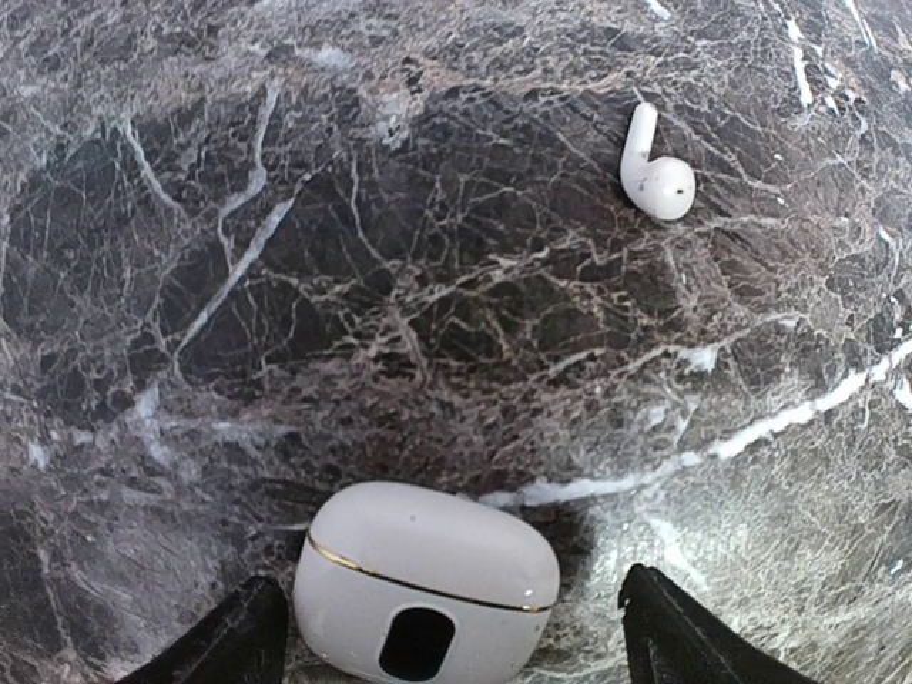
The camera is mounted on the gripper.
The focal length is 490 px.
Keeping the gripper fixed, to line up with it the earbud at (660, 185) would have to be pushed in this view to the left.
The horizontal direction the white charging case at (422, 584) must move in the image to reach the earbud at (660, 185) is right.
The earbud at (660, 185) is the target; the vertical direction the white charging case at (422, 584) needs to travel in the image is up.
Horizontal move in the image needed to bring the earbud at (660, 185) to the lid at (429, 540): left.
